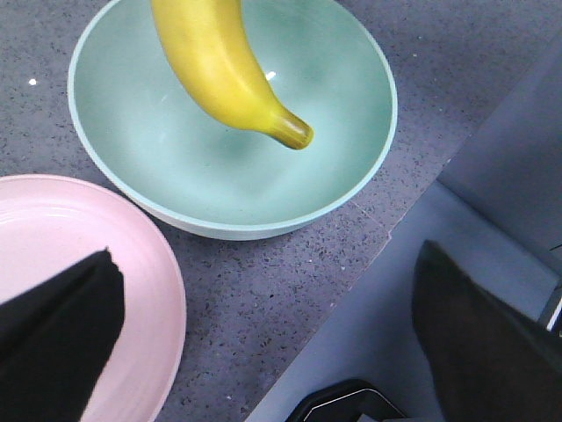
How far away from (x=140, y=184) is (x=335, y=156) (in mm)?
133

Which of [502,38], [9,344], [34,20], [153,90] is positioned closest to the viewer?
[9,344]

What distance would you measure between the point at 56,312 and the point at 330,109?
0.276 meters

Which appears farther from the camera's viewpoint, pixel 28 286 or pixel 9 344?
pixel 28 286

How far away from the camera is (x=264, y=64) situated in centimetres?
35.3

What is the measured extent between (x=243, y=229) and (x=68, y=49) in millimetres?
256

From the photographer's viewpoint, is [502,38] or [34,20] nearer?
[34,20]

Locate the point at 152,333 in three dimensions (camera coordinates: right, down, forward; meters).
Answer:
(-0.080, 0.088, 0.267)

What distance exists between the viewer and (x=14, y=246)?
28.4 centimetres

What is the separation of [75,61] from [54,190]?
0.304ft

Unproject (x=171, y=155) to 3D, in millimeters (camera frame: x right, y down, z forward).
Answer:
(-80, -27, 315)

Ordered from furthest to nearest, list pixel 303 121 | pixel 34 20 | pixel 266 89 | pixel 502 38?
pixel 502 38 > pixel 34 20 > pixel 303 121 > pixel 266 89

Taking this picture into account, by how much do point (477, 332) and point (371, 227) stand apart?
254 millimetres

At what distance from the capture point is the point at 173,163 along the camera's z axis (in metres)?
0.312

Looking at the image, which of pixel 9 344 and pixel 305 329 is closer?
pixel 9 344

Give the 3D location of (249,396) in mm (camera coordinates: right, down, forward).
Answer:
(-20, 128, 270)

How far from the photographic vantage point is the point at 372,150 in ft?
0.872

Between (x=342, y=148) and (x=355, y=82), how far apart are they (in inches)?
1.88

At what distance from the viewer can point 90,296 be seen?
0.280 ft

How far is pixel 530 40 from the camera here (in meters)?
0.450

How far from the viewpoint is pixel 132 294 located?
0.282 metres

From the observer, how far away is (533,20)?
46.5 centimetres

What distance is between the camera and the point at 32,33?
0.369 meters
